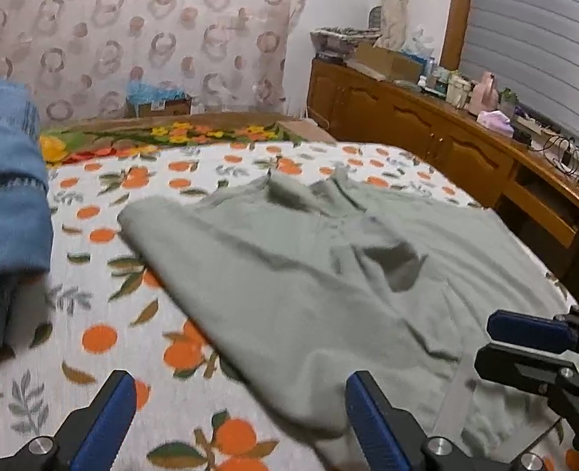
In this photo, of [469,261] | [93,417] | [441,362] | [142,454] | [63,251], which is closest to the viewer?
[93,417]

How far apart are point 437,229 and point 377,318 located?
16.3 cm

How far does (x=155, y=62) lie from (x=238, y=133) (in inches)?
38.11

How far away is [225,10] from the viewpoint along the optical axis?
1.74 m

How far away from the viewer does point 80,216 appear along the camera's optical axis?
10.08 inches

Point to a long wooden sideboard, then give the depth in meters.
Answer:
(445,137), 1.413 meters

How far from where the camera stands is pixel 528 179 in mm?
1157

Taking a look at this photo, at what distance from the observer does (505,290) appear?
27.4 cm

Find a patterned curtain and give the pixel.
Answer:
[114,14]

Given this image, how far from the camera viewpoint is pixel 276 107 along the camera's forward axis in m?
2.22

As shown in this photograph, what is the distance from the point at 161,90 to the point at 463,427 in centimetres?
208.1

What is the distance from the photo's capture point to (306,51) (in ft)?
6.98

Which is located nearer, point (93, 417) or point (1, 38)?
point (93, 417)

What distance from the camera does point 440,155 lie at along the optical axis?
1.45m

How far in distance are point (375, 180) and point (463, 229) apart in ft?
0.38

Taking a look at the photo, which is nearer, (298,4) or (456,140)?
(456,140)

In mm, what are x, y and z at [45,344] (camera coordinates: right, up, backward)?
(-136, -57, -153)

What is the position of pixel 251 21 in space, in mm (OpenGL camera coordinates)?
(-180, 1323, -1835)

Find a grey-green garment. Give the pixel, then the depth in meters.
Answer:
(305, 283), 0.230 meters

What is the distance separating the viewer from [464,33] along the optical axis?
1612 millimetres

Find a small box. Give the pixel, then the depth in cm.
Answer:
[159,101], 171.5 cm
